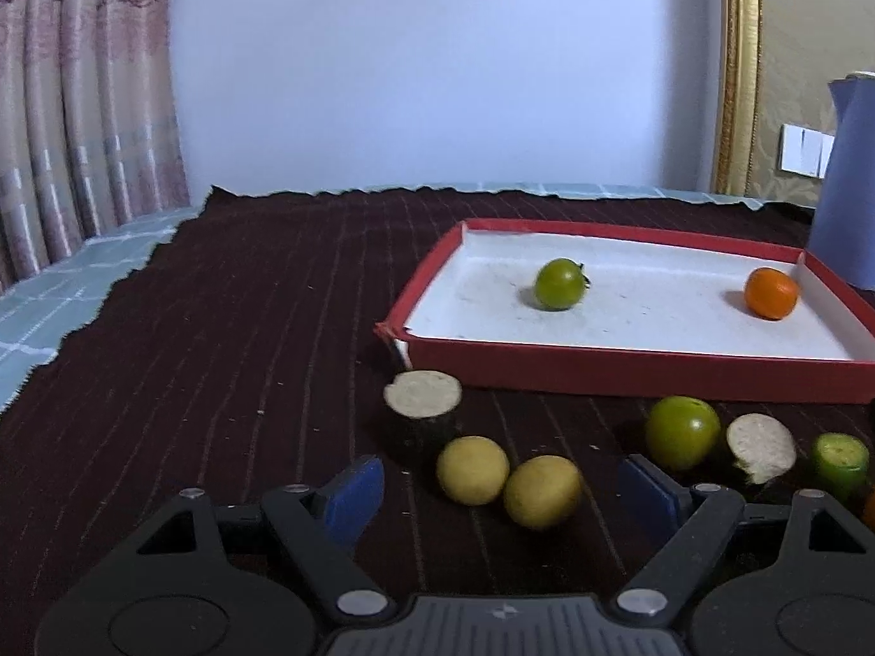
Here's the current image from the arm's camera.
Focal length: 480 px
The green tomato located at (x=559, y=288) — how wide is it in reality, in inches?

1.3

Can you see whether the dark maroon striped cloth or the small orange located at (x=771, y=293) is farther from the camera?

small orange

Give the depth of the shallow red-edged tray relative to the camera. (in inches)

12.1

